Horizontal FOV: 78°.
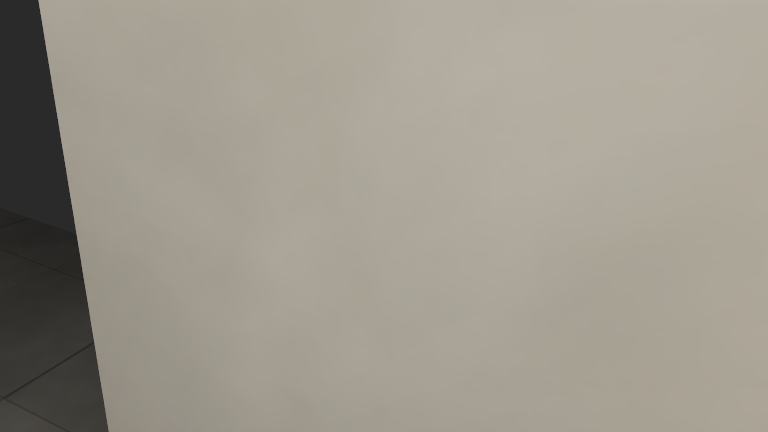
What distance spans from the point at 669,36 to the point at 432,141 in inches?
4.72

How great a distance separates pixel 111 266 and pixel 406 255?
0.274 m

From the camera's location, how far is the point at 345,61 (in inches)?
10.65

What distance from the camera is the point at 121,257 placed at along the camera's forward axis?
0.401 m

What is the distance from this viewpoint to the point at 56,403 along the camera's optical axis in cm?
101.9

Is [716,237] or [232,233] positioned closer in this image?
[716,237]

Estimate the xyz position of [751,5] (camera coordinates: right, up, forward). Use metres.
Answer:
(0.152, 0.087, 0.197)

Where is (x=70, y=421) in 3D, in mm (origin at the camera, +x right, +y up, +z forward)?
(-645, -423, 982)

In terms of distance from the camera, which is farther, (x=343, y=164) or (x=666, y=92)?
(x=343, y=164)

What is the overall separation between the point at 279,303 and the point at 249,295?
26mm

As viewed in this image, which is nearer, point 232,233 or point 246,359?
point 232,233

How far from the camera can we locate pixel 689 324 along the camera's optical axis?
247 millimetres

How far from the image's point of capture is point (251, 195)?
328mm

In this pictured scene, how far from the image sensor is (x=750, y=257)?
227 millimetres

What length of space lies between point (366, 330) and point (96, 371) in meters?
1.066

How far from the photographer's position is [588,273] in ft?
0.848

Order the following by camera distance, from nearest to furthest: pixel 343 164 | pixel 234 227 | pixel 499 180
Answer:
pixel 499 180 < pixel 343 164 < pixel 234 227

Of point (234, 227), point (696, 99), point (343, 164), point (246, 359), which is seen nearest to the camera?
point (696, 99)

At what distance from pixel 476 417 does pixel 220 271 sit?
0.213 metres

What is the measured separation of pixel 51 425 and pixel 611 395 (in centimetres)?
111.0

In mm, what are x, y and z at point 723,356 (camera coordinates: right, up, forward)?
(175, -73, 246)

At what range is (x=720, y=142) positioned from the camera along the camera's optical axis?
0.216 m

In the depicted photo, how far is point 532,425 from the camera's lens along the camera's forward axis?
0.996 feet
